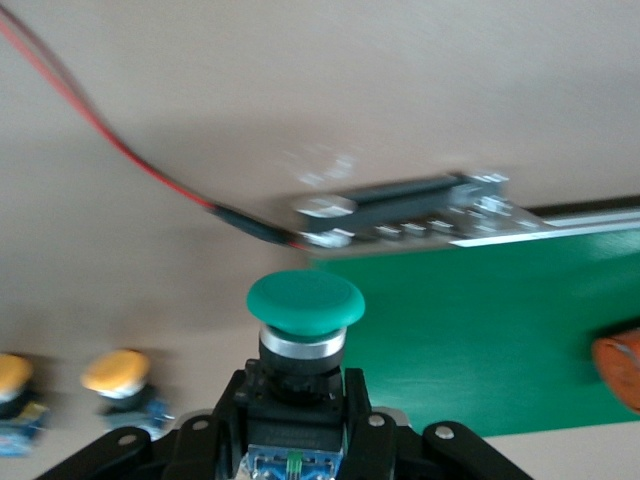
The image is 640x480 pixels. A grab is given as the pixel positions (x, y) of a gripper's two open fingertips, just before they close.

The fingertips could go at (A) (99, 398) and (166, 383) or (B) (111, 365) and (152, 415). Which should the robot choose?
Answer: A

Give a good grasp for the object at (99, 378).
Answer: [[98, 397], [170, 386]]

